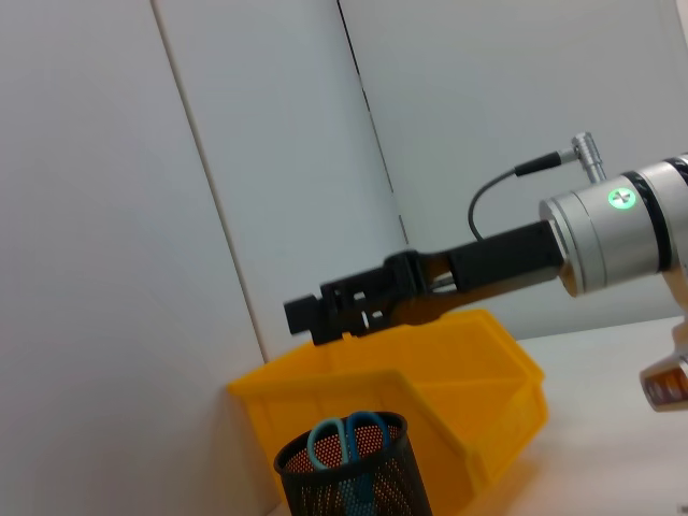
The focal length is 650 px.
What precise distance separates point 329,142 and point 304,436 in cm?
47.6

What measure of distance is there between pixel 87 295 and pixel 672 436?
44.1cm

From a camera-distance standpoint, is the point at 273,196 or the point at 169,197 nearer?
the point at 169,197

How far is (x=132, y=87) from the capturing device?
551 mm

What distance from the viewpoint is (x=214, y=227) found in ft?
1.946

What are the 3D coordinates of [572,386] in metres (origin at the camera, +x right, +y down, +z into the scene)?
(0.233, 0.125, 0.652)

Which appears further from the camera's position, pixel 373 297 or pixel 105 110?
pixel 105 110

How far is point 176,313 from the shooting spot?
0.535m

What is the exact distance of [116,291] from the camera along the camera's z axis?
49.2 cm

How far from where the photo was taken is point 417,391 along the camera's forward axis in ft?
1.446

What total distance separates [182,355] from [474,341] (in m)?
0.240

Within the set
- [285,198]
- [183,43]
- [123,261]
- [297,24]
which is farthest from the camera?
[297,24]

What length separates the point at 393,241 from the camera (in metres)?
0.921

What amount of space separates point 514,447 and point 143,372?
0.278 meters

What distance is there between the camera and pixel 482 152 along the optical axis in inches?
34.61

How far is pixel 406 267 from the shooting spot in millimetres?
382

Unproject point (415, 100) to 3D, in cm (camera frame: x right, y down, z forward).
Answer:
(10.9, -22.2, 91.1)

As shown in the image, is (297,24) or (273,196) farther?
(297,24)

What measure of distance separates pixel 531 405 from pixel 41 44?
45.7 centimetres

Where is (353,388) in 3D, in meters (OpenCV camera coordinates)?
(0.012, 0.093, 0.472)

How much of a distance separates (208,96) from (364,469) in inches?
16.22

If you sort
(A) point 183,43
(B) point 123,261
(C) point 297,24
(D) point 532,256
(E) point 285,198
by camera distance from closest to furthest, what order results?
(D) point 532,256 → (B) point 123,261 → (A) point 183,43 → (E) point 285,198 → (C) point 297,24

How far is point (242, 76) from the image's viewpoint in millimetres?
688
